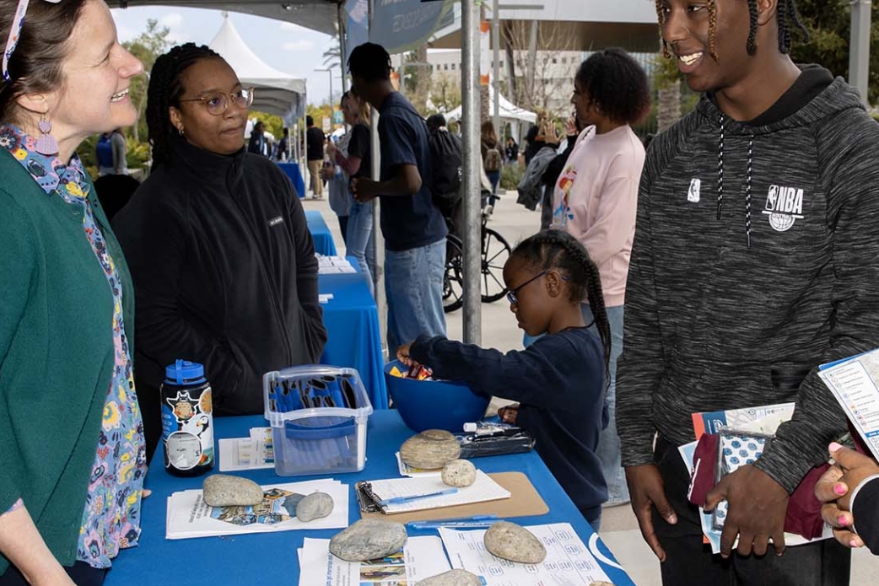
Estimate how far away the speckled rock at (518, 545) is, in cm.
175.4
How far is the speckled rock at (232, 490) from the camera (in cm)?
205.3
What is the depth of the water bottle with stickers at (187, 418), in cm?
223.4
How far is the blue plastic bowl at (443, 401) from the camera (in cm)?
247.7
